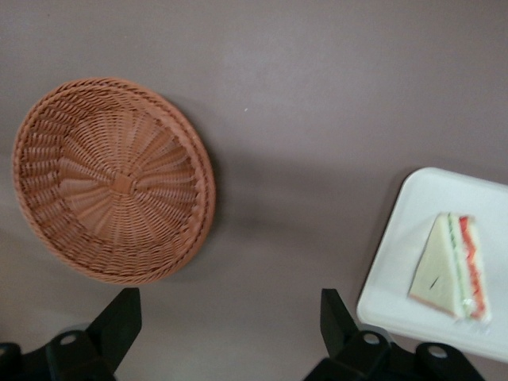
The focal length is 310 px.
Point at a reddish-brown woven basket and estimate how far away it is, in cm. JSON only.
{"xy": [111, 178], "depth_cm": 46.2}
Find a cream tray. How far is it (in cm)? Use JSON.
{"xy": [396, 294], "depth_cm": 48.4}
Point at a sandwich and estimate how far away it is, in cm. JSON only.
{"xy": [452, 266], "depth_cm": 40.1}
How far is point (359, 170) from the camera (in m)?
0.44
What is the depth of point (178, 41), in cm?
41.9
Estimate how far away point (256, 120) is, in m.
0.44
